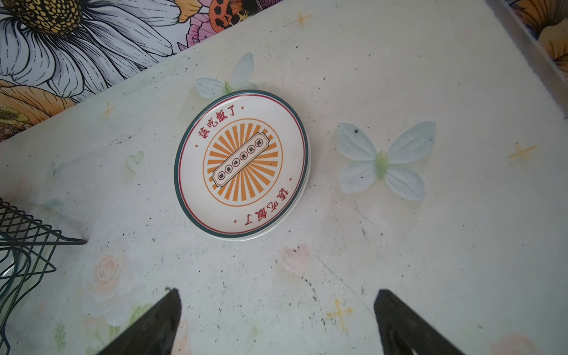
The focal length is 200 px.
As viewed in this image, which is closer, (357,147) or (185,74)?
(357,147)

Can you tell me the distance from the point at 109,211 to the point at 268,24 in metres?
0.376

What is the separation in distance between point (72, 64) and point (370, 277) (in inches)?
21.72

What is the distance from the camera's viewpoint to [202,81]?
32.6 cm

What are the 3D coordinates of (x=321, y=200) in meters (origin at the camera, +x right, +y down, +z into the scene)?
(0.051, 0.014, 0.233)

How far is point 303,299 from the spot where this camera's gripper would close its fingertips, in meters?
0.138

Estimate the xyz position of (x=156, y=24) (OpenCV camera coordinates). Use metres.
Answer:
(-0.198, -0.248, 0.322)

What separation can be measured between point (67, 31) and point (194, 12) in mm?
191

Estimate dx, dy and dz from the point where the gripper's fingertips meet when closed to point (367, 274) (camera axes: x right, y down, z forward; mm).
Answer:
(92, 32, 110)

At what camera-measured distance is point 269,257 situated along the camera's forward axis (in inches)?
9.24

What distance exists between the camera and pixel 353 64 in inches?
10.25

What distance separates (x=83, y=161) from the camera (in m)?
0.361

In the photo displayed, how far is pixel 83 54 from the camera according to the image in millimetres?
336

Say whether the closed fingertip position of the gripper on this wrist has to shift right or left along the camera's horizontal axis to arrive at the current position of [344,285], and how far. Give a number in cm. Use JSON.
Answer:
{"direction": "right", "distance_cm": 7.0}

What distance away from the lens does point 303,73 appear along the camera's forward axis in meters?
0.278

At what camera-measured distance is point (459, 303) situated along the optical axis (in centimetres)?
18.0

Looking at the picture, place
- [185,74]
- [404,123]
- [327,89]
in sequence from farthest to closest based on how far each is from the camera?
[185,74] > [327,89] > [404,123]

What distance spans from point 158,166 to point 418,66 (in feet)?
1.234

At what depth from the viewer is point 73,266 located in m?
0.312

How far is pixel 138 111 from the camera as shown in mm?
350

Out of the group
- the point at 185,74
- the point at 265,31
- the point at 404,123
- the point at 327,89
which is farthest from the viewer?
the point at 185,74

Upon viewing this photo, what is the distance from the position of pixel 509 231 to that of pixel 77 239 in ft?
1.829

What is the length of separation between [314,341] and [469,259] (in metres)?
0.165

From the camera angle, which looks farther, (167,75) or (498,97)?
(167,75)

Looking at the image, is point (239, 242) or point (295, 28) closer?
point (239, 242)

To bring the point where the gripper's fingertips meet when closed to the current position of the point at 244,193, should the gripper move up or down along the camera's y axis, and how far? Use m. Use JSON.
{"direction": "up", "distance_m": 0.044}

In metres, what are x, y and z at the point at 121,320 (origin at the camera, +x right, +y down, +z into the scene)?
(-0.212, 0.167, 0.268)
